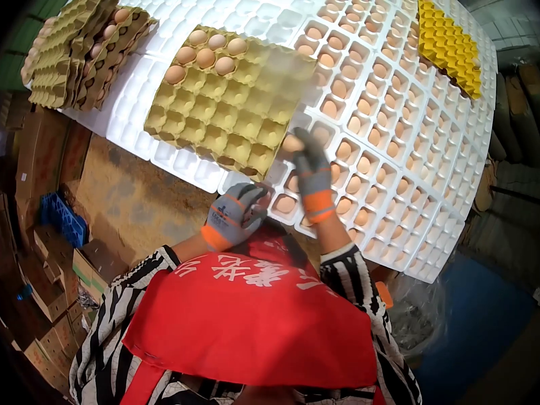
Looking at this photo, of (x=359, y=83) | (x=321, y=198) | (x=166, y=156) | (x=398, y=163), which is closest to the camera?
(x=321, y=198)

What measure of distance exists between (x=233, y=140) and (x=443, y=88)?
2.038ft

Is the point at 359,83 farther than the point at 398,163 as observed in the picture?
No

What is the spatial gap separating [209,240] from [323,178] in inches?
8.94

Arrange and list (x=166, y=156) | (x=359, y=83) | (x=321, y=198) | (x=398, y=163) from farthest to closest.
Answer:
(x=166, y=156) > (x=398, y=163) > (x=359, y=83) > (x=321, y=198)

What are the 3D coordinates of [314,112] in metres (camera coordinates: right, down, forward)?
(0.092, -0.189, 0.397)

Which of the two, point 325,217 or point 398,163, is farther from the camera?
point 398,163

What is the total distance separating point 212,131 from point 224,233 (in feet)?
0.687

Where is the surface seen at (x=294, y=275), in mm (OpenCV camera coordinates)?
(33, 101, 273)

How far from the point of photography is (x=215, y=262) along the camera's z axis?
0.272 m

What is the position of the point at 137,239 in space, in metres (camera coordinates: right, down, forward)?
(-1.021, 0.290, 1.343)

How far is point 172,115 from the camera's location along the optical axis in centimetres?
39.1

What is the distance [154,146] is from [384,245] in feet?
2.047

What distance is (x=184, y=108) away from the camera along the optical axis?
0.392 metres

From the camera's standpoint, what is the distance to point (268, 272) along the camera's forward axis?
0.886ft

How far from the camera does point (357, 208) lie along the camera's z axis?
450 mm

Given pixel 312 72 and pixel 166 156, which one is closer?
pixel 312 72

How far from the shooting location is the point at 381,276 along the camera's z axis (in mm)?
1581

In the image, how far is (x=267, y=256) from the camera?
40.7 centimetres

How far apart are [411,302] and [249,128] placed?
2062 millimetres

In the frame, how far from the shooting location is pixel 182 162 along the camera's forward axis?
0.484 m

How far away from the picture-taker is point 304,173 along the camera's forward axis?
0.335m

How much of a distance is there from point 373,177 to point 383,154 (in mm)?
60
